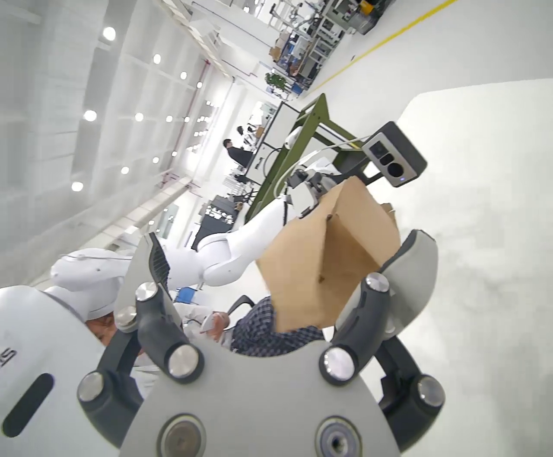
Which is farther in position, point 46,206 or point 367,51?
point 46,206

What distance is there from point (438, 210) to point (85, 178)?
555.2 centimetres

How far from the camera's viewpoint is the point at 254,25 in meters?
4.241

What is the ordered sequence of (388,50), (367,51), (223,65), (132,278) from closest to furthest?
(132,278), (388,50), (367,51), (223,65)

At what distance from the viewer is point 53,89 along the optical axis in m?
2.958

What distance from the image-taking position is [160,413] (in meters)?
0.047

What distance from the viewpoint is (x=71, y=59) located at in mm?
3015

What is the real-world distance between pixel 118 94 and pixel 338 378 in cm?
555.4

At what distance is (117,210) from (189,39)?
187.41 inches

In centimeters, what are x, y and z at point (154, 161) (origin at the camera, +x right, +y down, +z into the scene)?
(-330.5, -155.9, 581.2)

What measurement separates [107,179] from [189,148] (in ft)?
8.194

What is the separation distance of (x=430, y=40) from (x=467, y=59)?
1.802 ft

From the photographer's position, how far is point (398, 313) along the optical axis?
75mm

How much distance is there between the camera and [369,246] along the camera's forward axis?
0.449 feet

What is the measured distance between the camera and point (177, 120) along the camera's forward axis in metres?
6.036

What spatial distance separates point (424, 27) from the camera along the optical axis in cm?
151.0

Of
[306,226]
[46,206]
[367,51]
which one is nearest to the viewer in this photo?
[306,226]

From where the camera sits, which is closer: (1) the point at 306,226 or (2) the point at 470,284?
(1) the point at 306,226

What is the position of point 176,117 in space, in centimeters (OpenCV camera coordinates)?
(-273.2, -289.6, 594.5)

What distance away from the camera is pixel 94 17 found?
302.9 cm

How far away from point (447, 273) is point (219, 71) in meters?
7.281

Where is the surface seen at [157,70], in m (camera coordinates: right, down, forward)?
(-2.608, -3.395, 4.632)

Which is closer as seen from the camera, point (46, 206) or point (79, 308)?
point (79, 308)
